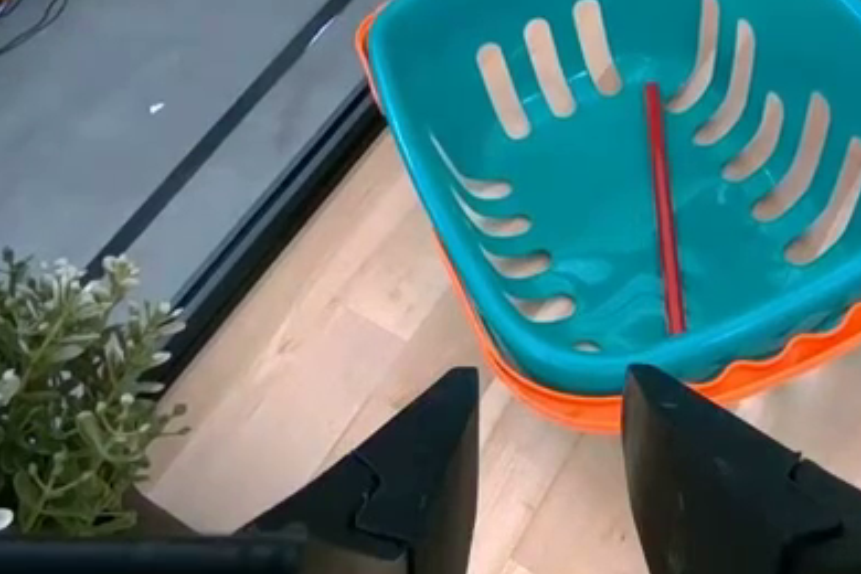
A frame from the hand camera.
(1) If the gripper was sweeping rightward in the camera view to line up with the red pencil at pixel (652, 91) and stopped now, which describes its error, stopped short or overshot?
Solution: Stopped short
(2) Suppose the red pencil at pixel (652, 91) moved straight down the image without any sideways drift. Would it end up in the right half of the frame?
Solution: Yes
